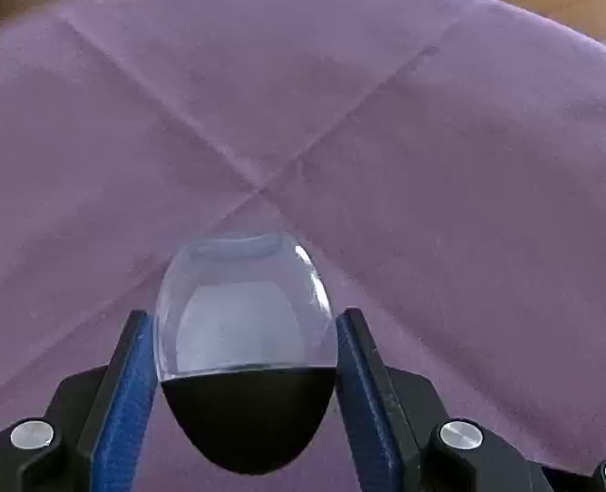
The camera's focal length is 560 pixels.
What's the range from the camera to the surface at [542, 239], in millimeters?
148 millimeters
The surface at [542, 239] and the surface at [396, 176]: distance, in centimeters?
5 centimeters
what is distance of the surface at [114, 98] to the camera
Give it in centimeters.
21 centimeters
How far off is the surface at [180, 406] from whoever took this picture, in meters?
0.11 meters
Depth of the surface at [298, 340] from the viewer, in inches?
4 inches
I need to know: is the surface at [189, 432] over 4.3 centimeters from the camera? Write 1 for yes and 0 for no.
1
